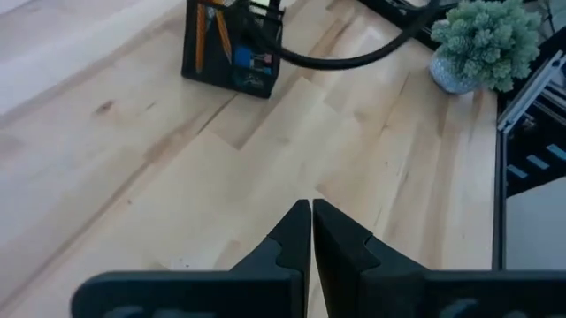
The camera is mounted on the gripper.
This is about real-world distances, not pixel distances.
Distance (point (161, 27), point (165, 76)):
8.1 cm
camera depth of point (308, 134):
34.7 cm
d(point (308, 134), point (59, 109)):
25.1 cm
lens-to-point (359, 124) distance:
38.6 cm
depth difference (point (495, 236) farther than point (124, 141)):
10.1 cm
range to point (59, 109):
26.1 cm
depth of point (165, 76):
31.9 cm
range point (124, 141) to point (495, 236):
45.2 cm
